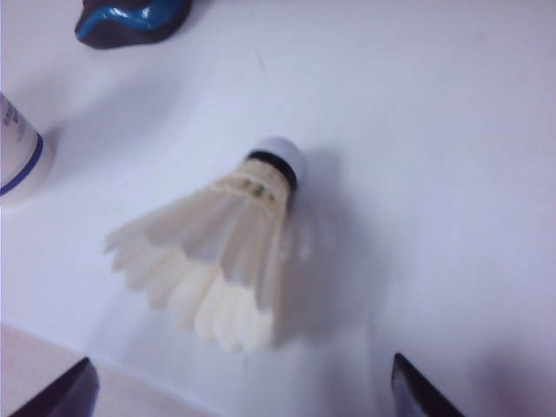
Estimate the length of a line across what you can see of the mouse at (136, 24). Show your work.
True size ≈ 8.2 cm
Edge pixels: (76, 24), (182, 24)
Apparent size = 182 - 76 = 106 px
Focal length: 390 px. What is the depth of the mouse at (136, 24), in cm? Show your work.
Distance from the camera = focal length · true size / apparent size = 390 · 8.2 / 106 = 30.2 cm
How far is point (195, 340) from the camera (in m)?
0.161
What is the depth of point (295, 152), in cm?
18.0
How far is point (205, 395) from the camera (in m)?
0.148
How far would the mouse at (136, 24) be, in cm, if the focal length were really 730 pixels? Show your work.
Distance from the camera = focal length · true size / apparent size = 730 · 8.2 / 106 = 56.5 cm
